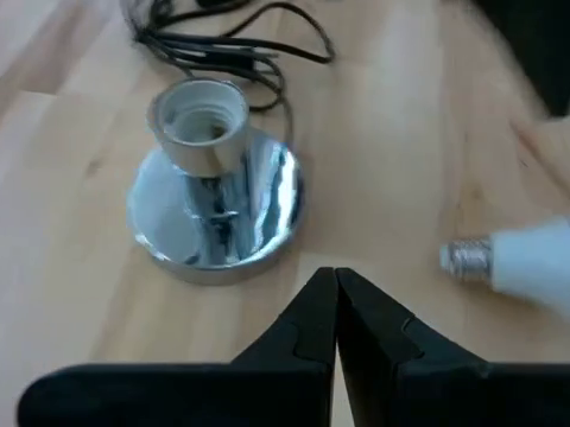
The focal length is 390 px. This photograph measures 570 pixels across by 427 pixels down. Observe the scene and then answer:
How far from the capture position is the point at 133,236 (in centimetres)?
21.7

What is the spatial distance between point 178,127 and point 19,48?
22.2 cm

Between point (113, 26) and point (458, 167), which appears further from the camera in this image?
point (113, 26)

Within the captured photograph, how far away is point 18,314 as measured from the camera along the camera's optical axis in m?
0.193

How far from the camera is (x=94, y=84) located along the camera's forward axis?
278mm

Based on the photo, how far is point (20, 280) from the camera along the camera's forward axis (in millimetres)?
202

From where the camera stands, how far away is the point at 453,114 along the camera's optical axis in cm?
27.8

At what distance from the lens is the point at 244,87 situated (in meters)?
0.282

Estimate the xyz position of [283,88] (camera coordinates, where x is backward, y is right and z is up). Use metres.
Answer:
(-0.278, -0.001, 0.090)

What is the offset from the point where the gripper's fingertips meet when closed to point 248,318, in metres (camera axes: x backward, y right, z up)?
(-0.087, -0.033, -0.033)

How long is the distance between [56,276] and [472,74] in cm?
32.3

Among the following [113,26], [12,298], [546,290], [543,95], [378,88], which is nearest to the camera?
[543,95]

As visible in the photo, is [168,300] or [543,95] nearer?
[543,95]

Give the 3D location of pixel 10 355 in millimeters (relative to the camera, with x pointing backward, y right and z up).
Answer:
(-183, -129, -67)

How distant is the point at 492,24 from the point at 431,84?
13.5cm

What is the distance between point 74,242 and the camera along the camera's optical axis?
0.214m

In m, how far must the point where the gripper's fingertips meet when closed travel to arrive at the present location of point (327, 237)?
0.114

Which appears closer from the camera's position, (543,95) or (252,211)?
(543,95)

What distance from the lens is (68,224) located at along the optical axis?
220mm

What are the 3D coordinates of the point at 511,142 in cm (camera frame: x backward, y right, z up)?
(-26.7, 16.1, 5.0)

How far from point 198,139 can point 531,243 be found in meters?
0.161

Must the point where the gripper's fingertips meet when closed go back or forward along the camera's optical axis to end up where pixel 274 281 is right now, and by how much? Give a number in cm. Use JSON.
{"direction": "forward", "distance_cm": 9.8}

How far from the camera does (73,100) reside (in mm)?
269

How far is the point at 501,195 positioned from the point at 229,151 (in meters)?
0.182

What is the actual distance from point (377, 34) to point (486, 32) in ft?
0.334

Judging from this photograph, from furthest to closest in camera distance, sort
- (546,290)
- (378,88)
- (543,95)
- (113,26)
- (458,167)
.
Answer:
(113,26)
(378,88)
(458,167)
(546,290)
(543,95)

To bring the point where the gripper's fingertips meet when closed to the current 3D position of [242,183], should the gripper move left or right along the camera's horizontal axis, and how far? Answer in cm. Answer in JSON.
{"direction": "left", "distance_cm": 3.6}
